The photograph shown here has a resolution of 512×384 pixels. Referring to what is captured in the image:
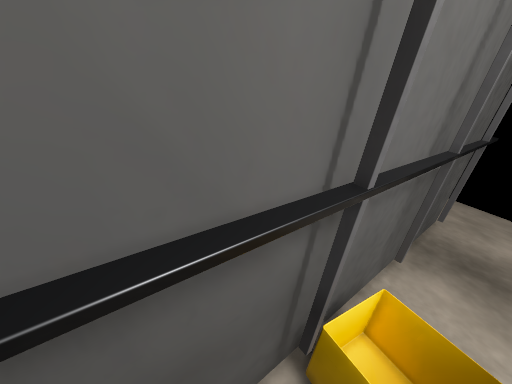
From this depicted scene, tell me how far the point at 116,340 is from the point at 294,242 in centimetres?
34.4

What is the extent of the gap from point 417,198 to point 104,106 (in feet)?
4.19

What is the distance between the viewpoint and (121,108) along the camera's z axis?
0.20 m

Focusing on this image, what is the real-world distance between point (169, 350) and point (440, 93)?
0.95m

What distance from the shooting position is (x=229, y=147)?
0.29m

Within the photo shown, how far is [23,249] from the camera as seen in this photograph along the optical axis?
19.8 centimetres

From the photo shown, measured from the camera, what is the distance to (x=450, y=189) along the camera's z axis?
166.4cm

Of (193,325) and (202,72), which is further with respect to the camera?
(193,325)

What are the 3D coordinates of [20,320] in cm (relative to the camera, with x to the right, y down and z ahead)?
(-14.9, 8.1, 14.6)

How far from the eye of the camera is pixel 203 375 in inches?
19.33

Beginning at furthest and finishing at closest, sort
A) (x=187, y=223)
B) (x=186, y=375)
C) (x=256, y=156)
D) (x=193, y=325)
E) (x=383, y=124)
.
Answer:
(x=186, y=375) > (x=193, y=325) > (x=383, y=124) > (x=256, y=156) > (x=187, y=223)

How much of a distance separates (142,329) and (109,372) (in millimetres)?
71

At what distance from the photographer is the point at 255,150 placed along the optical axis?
319 mm

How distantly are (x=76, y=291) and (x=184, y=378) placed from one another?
0.40 m

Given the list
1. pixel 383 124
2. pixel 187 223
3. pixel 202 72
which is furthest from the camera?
pixel 383 124

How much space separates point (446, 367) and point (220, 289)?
0.78 meters

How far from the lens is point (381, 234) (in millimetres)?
948

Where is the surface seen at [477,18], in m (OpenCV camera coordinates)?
(0.608, -0.476, 0.632)

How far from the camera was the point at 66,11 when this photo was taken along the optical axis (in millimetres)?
157

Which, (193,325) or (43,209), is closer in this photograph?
(43,209)

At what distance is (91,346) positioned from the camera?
28.2 centimetres

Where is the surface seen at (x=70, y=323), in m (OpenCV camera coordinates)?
(-0.126, 0.089, 0.156)

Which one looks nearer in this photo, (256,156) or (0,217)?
(0,217)
